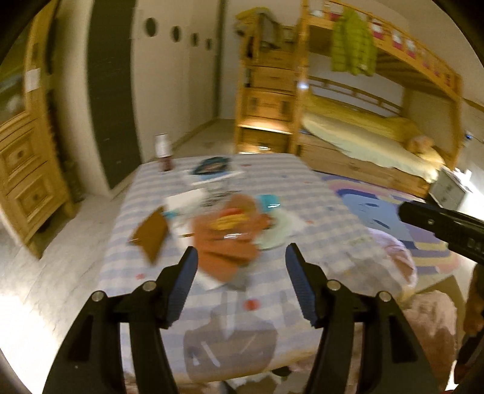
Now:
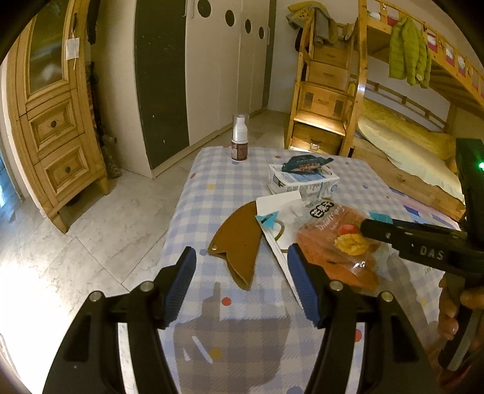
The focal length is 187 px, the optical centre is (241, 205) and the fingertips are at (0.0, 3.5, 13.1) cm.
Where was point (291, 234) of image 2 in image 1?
[190, 222]
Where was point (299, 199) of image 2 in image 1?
[201, 195]
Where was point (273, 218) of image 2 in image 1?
[175, 212]
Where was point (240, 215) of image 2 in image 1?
[155, 213]
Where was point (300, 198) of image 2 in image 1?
[201, 194]
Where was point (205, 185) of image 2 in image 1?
[135, 195]
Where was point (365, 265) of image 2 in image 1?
[237, 238]
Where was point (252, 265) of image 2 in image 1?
[158, 248]
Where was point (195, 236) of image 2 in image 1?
[124, 234]
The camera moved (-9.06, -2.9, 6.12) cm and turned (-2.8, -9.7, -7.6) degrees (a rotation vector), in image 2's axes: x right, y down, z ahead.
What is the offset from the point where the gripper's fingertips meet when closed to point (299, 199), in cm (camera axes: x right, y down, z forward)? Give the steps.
Same point in image 1: (201, 195)
Lens distortion: small
Without the rotation = (201, 195) rotated by (2.8, 9.7, 7.6) degrees = (235, 183)
Parallax in x = 235 − 299 = -64 px
Pixels from centre = 235 − 241 = -6 px
Depth = (focal length × move right − pixels from centre × move ahead) / parallax = (187 × (-9.06) − (-6) × 6.12) / (-64) = (-1694.22 − (-36.72)) / (-64) = -1657.5 / (-64) = 25.9 cm
Right of the camera ≈ 8.4 cm
Down from the camera ≈ -0.8 cm
From the fingertips = (right, down, depth) − fingertips = (8.4, -0.8, 25.9) − (0.0, 3.5, 13.1) = (8.4, -4.3, 12.8) cm
Between the fingers? no
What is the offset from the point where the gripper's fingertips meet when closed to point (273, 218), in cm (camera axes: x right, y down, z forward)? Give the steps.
Same point in image 1: (175, 212)
Lens distortion: small
Without the rotation = (175, 212) rotated by (2.8, 9.7, 7.6) degrees = (209, 196)
Parallax in x = 209 − 273 = -64 px
Pixels from centre = 209 − 241 = -32 px
Depth = (focal length × move right − pixels from centre × move ahead) / parallax = (187 × (-9.06) − (-32) × 6.12) / (-64) = (-1694.22 − (-195.84)) / (-64) = -1498.38 / (-64) = 23.4 cm
Right of the camera = (x − centre x) × depth / focal length = (273 − 241) × 23.4 / 187 = 4.0 cm
Down from the camera = (y − centre y) × depth / focal length = (218 − 205) × 23.4 / 187 = 1.6 cm
From the fingertips = (right, down, depth) − fingertips = (4.0, 1.6, 23.4) − (0.0, 3.5, 13.1) = (4.0, -1.9, 10.3) cm
Between the fingers? no
